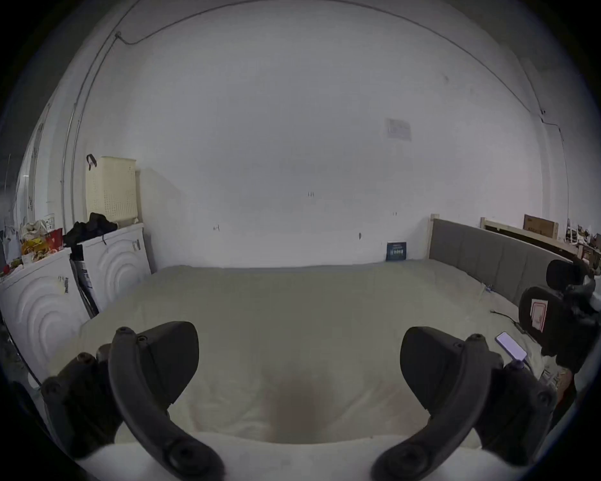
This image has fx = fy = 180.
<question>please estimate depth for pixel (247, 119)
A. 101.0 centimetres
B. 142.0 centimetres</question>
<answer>A. 101.0 centimetres</answer>
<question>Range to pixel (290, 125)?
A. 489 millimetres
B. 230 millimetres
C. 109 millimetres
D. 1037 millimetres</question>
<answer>D. 1037 millimetres</answer>
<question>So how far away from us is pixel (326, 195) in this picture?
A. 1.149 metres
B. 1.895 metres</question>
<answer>A. 1.149 metres</answer>
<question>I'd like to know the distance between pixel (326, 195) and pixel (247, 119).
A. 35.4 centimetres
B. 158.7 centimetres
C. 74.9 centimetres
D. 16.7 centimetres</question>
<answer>C. 74.9 centimetres</answer>
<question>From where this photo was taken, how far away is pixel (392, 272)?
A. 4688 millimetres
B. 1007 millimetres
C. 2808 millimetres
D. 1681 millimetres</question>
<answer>B. 1007 millimetres</answer>
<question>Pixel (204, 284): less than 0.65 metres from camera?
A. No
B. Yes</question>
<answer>A. No</answer>
